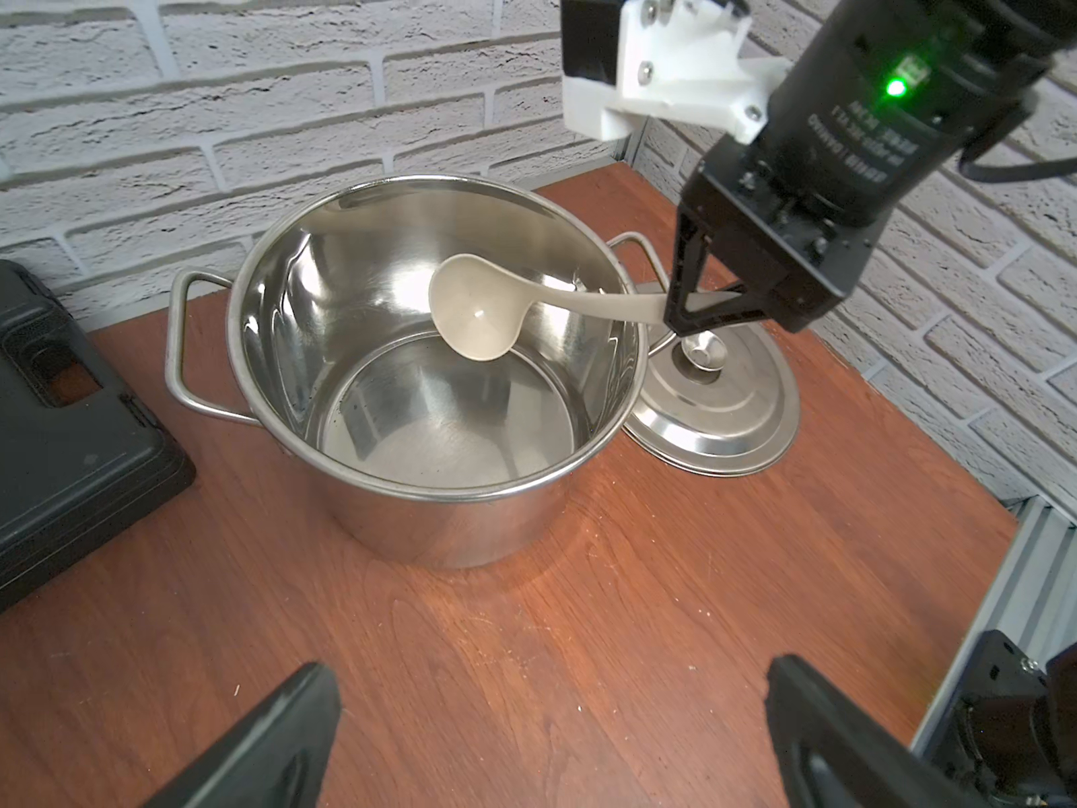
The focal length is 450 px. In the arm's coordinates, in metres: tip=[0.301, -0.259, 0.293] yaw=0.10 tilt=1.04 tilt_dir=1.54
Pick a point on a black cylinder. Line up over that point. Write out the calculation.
Black cylinder: at (850, 118)
Going straight down, the gripper lands at: (474, 706)
Offset right in the image ≈ 0.085 m
Offset up in the image ≈ 0.141 m
Image right, in the arm's axes = (cos(yaw), sin(yaw)) = (cos(0.10), sin(0.10)) = (0.995, 0.100)
Image up, in the arm's axes = (-sin(yaw), cos(yaw)) = (-0.100, 0.995)
Move = offset right * image right + offset up * image up = 0.085 * (0.995, 0.100) + 0.141 * (-0.100, 0.995) = (0.070, 0.149) m
New position = tip + move = (0.301, -0.259) + (0.070, 0.149) = (0.371, -0.110) m
Distance to move = sqrt(0.070^2 + 0.149^2) = 0.165 m
Lined up before the move (within 0.02 m)? 0.165 >= 0.02, so no
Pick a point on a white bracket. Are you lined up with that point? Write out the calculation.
White bracket: at (674, 64)
Going straight down, the gripper lands at: (474, 706)
Offset right in the image ≈ 0.039 m
Offset up in the image ≈ 0.192 m
Image right, in the arm's axes = (cos(yaw), sin(yaw)) = (cos(0.10), sin(0.10)) = (0.995, 0.100)
Image up, in the arm's axes = (-sin(yaw), cos(yaw)) = (-0.100, 0.995)
Move = offset right * image right + offset up * image up = 0.039 * (0.995, 0.100) + 0.192 * (-0.100, 0.995) = (0.020, 0.195) m
New position = tip + move = (0.301, -0.259) + (0.020, 0.195) = (0.321, -0.064) m
Distance to move = sqrt(0.020^2 + 0.195^2) = 0.196 m
Lined up (within 0.02 m)? 0.196 >= 0.02, so no
